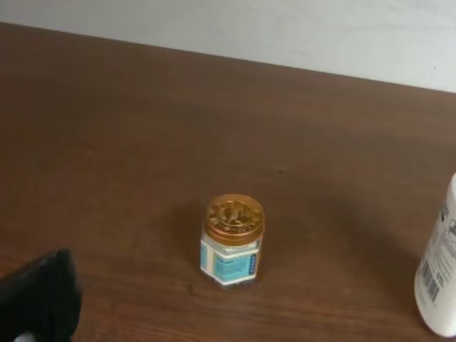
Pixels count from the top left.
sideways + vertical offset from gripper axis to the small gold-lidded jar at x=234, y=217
Left: 3.6 centimetres, then down: 10.8 centimetres
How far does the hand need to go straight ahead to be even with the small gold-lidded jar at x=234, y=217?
15.0 centimetres
